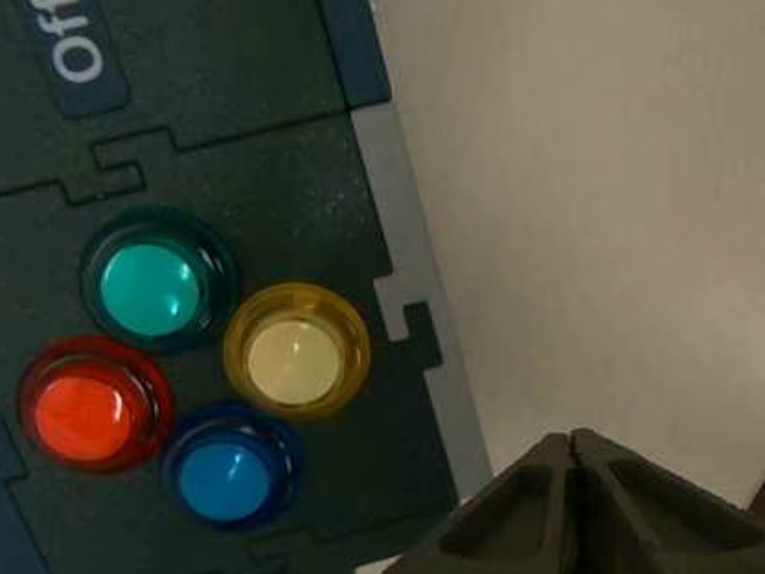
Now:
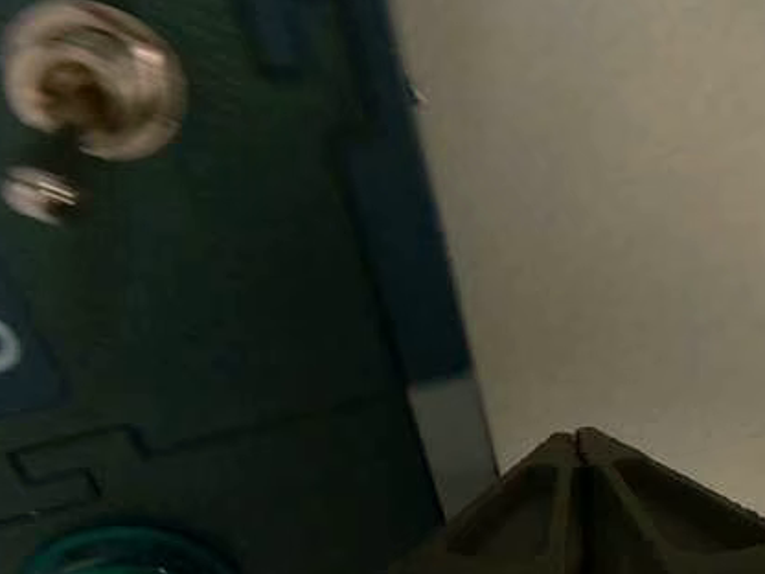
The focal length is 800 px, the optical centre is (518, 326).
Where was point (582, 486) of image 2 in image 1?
on the gripper
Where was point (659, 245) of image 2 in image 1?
[564, 298]
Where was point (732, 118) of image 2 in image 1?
[624, 213]
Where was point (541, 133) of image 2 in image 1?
[489, 199]
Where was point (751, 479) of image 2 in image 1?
hidden
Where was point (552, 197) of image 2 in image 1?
[491, 247]
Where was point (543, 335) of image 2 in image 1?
[470, 354]
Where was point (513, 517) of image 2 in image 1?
on the gripper
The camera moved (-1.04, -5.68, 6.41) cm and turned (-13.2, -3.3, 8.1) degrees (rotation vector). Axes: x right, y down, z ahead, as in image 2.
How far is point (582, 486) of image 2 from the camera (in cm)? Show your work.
Match in image 1: it moves with the camera, so can't triangulate
Estimated depth ~ 11.9 cm
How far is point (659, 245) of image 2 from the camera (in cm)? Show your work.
Match in image 1: (564, 298)
Lens distortion: small
With the camera's turn undone = (564, 298) rotated by (13.2, 3.3, -8.1) degrees = (595, 99)
Shift in y = 99 - 245 = -146 px
Pixels from centre = 99 - 326 = -227 px
Depth = (focal length * move down - pixels from centre * move ahead) / shift = (800 * (-5.68) - (-227) * 6.41) / (-146) = (-4544 - (-1455.07)) / (-146) = -3088.93 / (-146) = 21.2 cm
